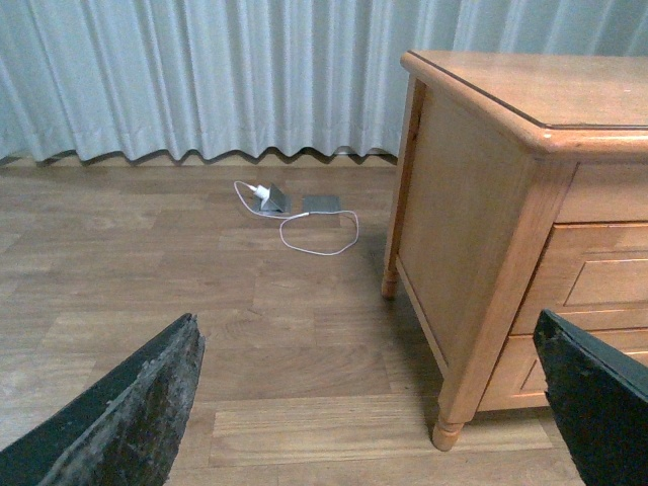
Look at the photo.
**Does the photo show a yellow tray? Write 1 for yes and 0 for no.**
0

**Are the camera and the surface at (x=28, y=75) separated by more than 100 inches? Write 1 for yes and 0 for no.**
0

**Point to a floor plug.**
(x=260, y=192)

